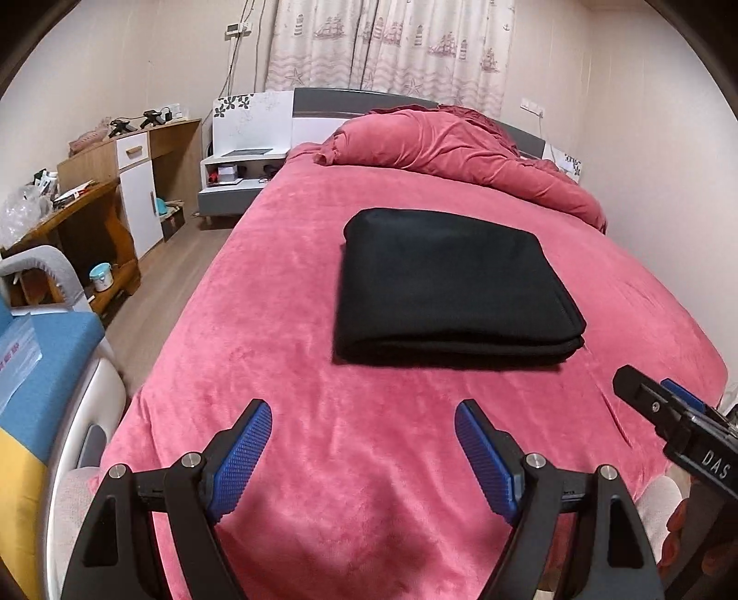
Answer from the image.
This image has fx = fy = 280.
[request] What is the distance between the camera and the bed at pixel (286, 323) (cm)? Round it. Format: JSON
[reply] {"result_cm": 31}
